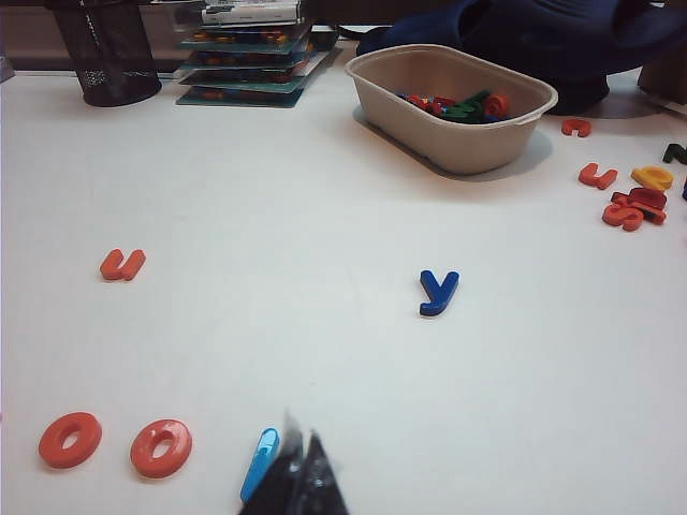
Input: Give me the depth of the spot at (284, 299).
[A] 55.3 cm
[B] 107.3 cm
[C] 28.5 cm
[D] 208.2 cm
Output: C
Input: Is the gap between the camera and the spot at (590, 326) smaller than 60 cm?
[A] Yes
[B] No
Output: A
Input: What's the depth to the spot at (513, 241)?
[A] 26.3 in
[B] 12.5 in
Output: B
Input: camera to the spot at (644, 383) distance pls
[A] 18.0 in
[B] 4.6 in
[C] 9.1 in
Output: C
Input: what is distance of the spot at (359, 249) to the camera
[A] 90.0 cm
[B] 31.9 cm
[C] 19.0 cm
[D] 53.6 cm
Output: B
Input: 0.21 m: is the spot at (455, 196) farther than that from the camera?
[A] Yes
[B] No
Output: A
